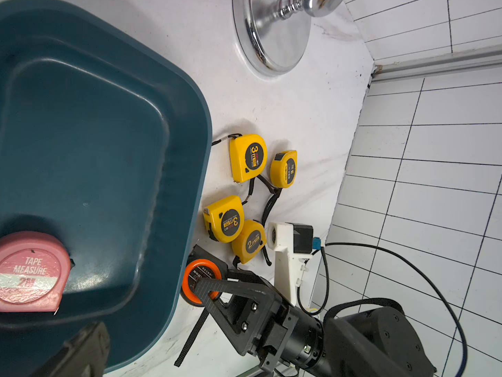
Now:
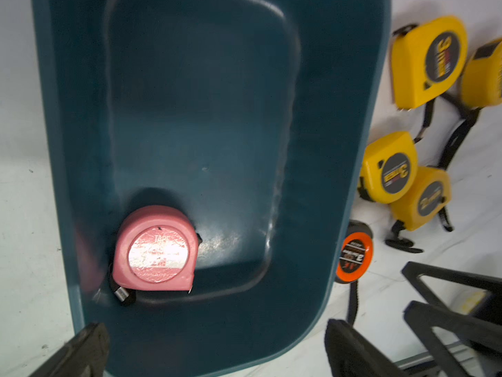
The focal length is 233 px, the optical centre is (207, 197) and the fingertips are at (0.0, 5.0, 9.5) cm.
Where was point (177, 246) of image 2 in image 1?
[48, 268]
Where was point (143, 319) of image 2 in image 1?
out of view
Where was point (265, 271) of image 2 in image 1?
[132, 294]
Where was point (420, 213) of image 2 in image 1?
[247, 251]
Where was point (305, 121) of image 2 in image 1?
[169, 180]
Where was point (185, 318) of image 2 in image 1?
[44, 342]
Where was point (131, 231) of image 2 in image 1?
[0, 253]
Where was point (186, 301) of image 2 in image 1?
[50, 325]
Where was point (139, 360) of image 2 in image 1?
out of view
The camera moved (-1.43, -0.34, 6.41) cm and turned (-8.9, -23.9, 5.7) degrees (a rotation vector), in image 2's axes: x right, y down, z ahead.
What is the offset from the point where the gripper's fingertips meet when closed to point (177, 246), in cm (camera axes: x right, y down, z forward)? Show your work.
Same point in image 1: (48, 268)
Lens distortion: small, but non-square pixels can throw off triangulation
Depth ≈ 16.6 cm
Right of the camera ≈ -2.1 cm
Down from the camera ≈ 3.2 cm
Offset = (right, down, depth) - fingertips = (-2.1, 3.2, 16.6) - (0.0, 5.0, 9.5) = (-2.1, -1.8, 7.1) cm
Would closing now pinch that exact spot? no
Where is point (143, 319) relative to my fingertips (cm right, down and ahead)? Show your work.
Same point in image 1: out of view, so can't triangulate
Depth ≈ 17.8 cm
Right of the camera ≈ -4.9 cm
Down from the camera ≈ 8.7 cm
Offset = (right, down, depth) - fingertips = (-4.9, 8.7, 17.8) - (0.0, 5.0, 9.5) = (-4.9, 3.7, 8.3) cm
Would closing now pinch that exact spot? no
